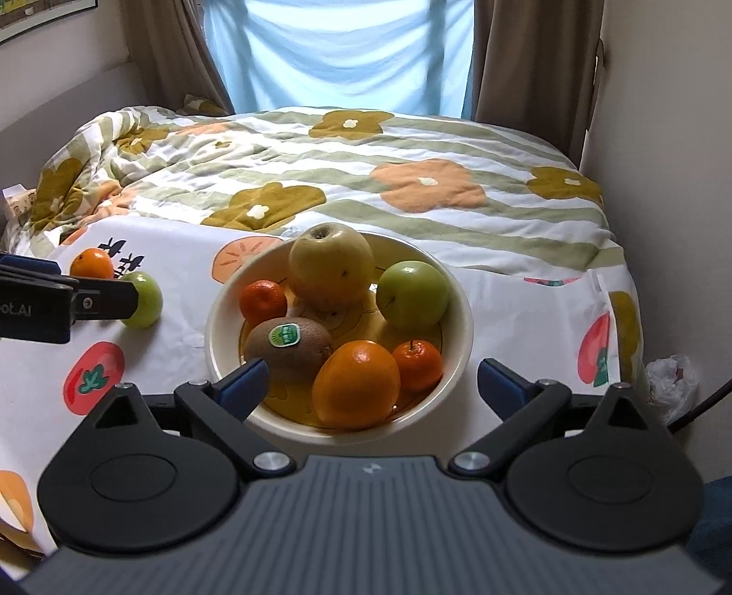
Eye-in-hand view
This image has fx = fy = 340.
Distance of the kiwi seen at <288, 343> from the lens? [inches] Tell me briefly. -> Seen from the camera, the kiwi seen at <288, 343> lies at a depth of 8.5 inches.
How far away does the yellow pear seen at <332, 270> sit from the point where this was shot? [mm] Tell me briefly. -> The yellow pear seen at <332, 270> appears at a camera distance of 254 millimetres.
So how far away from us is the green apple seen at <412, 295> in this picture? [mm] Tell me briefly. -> The green apple seen at <412, 295> appears at a camera distance of 244 millimetres.
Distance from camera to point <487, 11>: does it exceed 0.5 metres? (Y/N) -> Y
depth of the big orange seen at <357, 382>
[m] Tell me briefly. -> The big orange seen at <357, 382> is at a depth of 0.190 metres.
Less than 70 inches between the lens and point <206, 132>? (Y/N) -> Y
